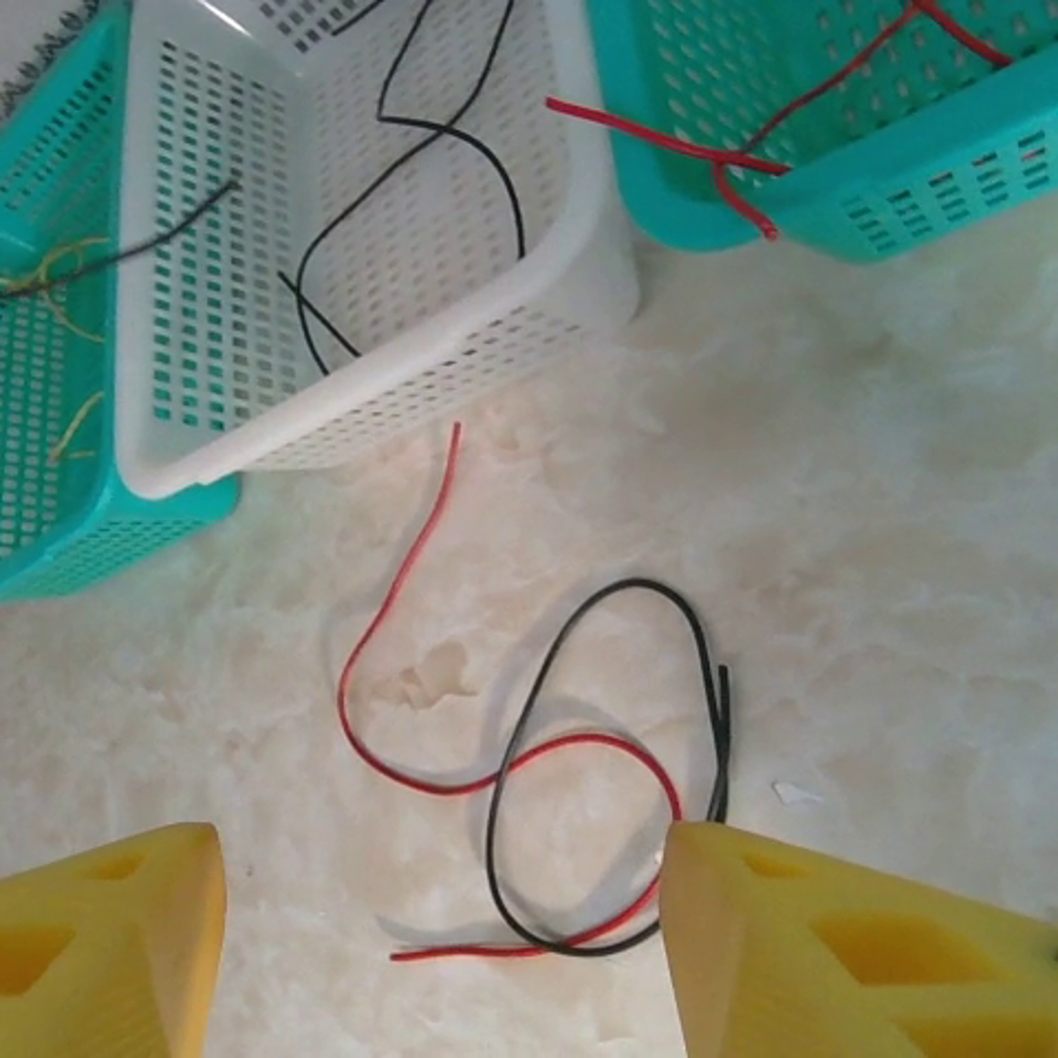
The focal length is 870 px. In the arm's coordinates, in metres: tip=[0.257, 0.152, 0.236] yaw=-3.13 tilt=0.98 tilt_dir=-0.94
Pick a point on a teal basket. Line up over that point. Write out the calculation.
Teal basket: at (933, 142)
Spot straight below the gripper: (935, 822)
Gap right in the picture ≈ 0.046 m
Gap up in the picture ≈ 0.148 m
Picture right, in the arm's axes = (cos(yaw), sin(yaw)) = (cos(-3.13), sin(-3.13)) = (-1.000, -0.012)
Picture up, in the arm's axes = (-sin(yaw), cos(yaw)) = (0.012, -1.000)
Move = gap right × picture right + gap up × picture up = 0.046 × (-1.000, -0.012) + 0.148 × (0.012, -1.000) = (-0.044, -0.149) m
Goal = tip + move = (0.257, 0.152) + (-0.044, -0.149) = (0.213, 0.003) m
Distance to move = √((-0.044)² + (-0.149)²) = 0.155 m
Lined up to begin with (within 0.02 m)? 0.155 ≥ 0.02, so no
